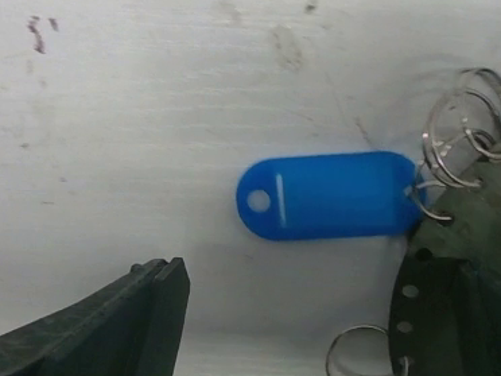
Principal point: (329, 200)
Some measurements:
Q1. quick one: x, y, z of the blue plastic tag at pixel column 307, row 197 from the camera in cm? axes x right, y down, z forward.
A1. (-0.6, -0.1, 15.1)

